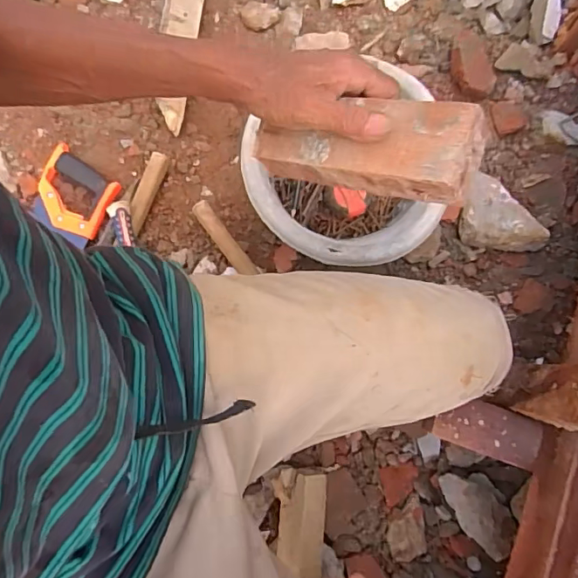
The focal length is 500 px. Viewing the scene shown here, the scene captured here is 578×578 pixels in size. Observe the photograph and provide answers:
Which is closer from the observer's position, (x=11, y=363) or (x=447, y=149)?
(x=11, y=363)

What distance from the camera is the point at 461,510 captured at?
26.82 inches

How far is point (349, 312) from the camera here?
1.530 ft

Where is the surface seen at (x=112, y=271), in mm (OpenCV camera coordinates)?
(-155, -16, 434)

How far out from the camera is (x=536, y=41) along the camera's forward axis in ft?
2.669

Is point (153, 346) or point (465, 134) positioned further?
point (153, 346)

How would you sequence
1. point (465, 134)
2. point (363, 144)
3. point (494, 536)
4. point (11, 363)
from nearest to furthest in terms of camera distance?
point (11, 363) < point (465, 134) < point (363, 144) < point (494, 536)

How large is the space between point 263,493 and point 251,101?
545mm

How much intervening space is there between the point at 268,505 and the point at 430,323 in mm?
385

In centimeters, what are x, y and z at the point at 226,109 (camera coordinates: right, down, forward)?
(-10.4, -29.8, 82.3)

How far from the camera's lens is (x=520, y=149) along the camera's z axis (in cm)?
76.8

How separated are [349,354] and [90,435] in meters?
0.244

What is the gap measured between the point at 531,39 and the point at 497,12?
0.073 meters

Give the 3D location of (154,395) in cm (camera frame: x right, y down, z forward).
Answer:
(-11.0, 8.8, 40.7)

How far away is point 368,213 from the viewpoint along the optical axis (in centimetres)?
68.9

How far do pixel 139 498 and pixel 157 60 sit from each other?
0.330m

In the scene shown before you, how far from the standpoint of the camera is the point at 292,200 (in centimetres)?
69.9

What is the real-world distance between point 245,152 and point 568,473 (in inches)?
19.62

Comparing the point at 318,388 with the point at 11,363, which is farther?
the point at 318,388

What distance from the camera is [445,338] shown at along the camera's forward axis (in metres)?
0.481

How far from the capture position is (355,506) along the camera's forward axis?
70.9 centimetres

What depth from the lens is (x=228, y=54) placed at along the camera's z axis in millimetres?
346

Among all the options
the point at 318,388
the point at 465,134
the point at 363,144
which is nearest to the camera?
the point at 465,134
